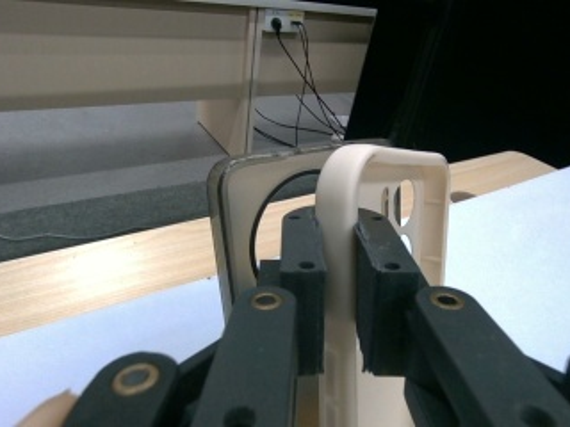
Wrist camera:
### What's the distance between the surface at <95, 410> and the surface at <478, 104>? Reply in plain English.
About 5 feet apart.

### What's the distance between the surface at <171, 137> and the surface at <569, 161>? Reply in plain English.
About 6 feet apart.

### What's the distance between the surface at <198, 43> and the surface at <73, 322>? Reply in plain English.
About 5 feet apart.

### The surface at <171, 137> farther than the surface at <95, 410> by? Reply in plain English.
The gap is 6 feet.

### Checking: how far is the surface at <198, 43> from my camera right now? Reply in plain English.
I'd say 5 feet.

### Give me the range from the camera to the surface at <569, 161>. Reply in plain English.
The surface at <569, 161> sits about 3 feet away.

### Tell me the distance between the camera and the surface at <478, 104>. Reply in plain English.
Depth: 4 feet.

